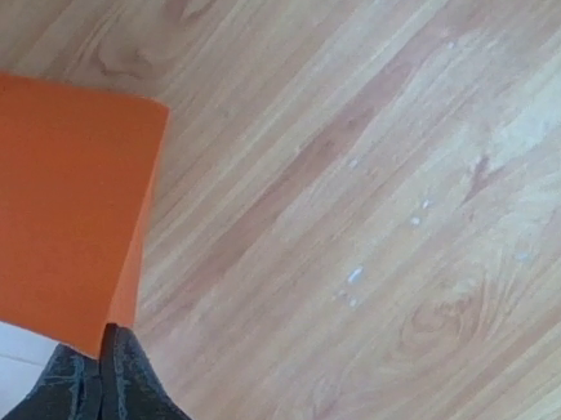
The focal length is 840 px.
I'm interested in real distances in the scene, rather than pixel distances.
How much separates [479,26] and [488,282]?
0.122m

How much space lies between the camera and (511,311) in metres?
0.438

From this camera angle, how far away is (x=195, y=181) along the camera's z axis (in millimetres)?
407

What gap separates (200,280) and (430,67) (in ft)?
0.483

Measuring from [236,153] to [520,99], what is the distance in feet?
0.438

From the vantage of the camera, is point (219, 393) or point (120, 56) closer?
point (120, 56)

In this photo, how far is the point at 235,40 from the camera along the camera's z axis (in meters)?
0.401

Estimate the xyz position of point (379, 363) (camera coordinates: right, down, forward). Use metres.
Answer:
(0.047, 0.077, 0.434)

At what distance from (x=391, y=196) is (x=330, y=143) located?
0.039m

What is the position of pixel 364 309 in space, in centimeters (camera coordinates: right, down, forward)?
(3.9, 5.0, 42.8)

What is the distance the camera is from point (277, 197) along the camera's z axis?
41.4 centimetres

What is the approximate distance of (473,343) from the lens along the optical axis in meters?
0.438

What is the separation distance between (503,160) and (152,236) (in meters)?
0.170

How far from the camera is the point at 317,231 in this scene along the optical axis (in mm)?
419

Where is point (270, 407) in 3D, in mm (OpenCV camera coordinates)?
(-7, 101, 430)

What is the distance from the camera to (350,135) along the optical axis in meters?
0.415

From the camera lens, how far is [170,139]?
40.1cm

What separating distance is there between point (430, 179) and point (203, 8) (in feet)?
0.444

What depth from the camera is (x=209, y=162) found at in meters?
0.407
